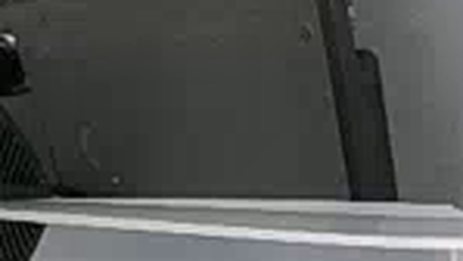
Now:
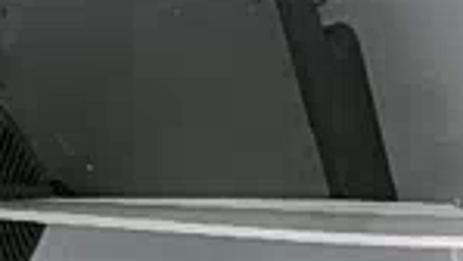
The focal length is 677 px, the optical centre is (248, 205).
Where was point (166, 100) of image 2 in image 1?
[201, 123]
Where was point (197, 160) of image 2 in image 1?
[226, 182]
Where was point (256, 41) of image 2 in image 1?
[300, 75]
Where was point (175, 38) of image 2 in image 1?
[218, 64]
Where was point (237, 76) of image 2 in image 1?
[277, 106]
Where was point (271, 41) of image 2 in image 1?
[315, 77]
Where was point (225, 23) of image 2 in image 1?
[270, 54]
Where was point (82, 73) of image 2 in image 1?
[118, 86]
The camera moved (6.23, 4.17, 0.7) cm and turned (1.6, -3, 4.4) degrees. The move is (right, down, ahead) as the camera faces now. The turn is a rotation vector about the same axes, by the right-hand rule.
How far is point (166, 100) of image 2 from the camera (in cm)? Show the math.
Same point in image 1: (201, 123)
Lens distortion: small
Without the rotation = (201, 123) rotated by (-1.6, 3, -4.4) degrees = (231, 145)
Disparity in x = 231 - 166 = 65 px
Pixels from centre = 231 - 248 = -17 px
Depth = (focal length * move right - pixels from centre * move ahead) / disparity = (677 * 6.23 - (-17) * 0.7) / 65 = (4217.71 - (-11.9)) / 65 = 4229.61 / 65 = 65.1 cm
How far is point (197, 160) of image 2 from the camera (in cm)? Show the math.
Same point in image 1: (226, 182)
Lens distortion: small
Without the rotation = (226, 182) rotated by (-1.6, 3, -4.4) degrees = (260, 201)
Disparity in x = 260 - 197 = 63 px
Pixels from centre = 260 - 248 = 12 px
Depth = (focal length * move right - pixels from centre * move ahead) / disparity = (677 * 6.23 - 12 * 0.7) / 63 = (4217.71 - 8.4) / 63 = 4209.31 / 63 = 66.8 cm
